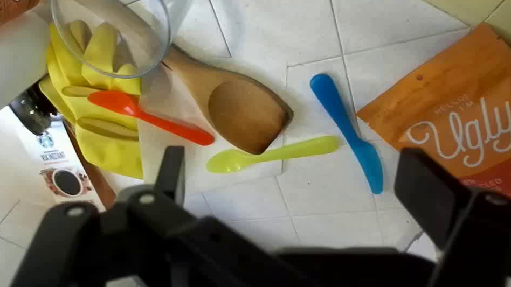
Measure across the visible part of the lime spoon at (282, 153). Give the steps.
Real span ≈ 16.3 cm
Edges: (206, 164), (342, 145)
Span in pixels = sqrt((342 - 206)^2 + (164 - 145)^2) = 137 px
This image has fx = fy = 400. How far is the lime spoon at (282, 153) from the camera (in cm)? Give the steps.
Distance = focal length * real span / span in pixels = 400 * 16.3 / 137 = 47.6 cm
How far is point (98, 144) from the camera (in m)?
0.479
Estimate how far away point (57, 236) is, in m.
0.098
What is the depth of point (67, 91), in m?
0.424
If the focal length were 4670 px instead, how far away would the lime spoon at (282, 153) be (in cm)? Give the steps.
Distance = focal length * real span / span in pixels = 4670 * 16.3 / 137 = 555.6 cm
